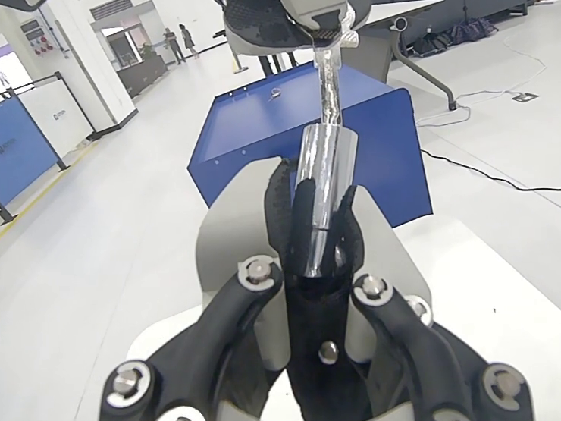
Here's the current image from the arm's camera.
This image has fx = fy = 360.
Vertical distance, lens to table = 39.6 cm
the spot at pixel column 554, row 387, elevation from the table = 0.0 cm
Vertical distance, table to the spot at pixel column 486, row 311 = 0.0 cm
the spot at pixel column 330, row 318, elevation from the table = 31.6 cm
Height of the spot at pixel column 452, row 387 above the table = 32.9 cm
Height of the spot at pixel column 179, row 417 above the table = 34.4 cm
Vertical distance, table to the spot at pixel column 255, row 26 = 39.2 cm
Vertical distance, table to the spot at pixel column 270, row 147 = 19.4 cm
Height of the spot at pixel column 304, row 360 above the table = 31.0 cm
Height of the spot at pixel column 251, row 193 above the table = 35.4 cm
